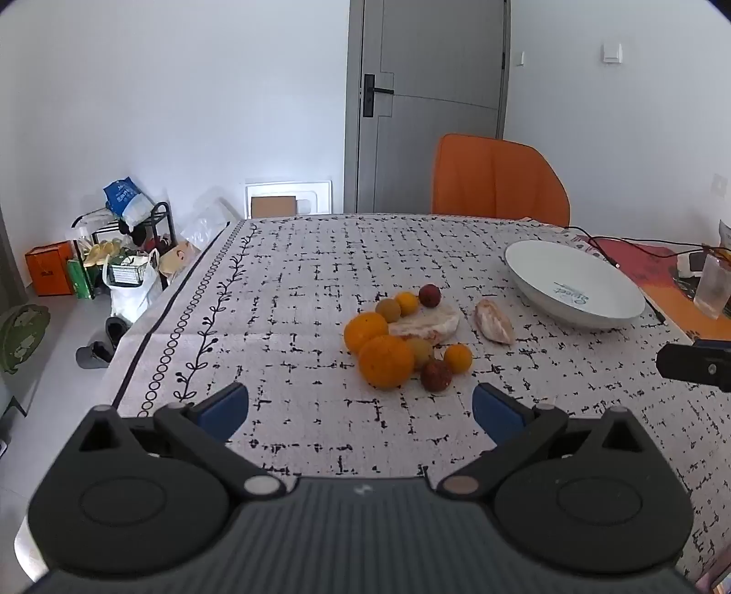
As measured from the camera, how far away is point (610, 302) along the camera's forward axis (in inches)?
14.41

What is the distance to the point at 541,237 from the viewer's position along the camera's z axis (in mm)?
558

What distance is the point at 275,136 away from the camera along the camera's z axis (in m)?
1.552

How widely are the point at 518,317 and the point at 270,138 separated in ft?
5.318

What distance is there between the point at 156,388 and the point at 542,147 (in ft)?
5.498

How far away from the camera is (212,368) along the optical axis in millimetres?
266

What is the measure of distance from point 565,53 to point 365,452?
5.388ft

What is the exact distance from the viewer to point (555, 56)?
102.1cm

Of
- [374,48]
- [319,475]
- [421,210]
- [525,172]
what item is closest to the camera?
[319,475]

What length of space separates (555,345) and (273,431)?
276 millimetres

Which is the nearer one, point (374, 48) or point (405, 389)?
point (405, 389)

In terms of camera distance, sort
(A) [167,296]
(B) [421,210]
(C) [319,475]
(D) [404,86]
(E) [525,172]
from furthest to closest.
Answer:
(B) [421,210], (D) [404,86], (E) [525,172], (A) [167,296], (C) [319,475]

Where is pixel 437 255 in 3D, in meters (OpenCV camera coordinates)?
(0.104, -0.069, 0.462)

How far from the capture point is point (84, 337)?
1343 millimetres

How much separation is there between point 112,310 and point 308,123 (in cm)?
140.5

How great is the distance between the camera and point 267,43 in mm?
1270

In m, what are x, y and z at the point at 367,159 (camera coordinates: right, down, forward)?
(0.026, -0.759, 1.659)

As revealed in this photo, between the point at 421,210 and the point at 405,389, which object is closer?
the point at 405,389

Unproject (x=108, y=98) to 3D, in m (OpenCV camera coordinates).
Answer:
(-1.417, -1.152, 1.227)

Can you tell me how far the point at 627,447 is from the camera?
65 millimetres

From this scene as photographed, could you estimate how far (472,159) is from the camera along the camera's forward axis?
0.831 m

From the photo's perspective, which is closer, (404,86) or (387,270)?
(387,270)

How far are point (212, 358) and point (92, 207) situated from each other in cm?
208.6
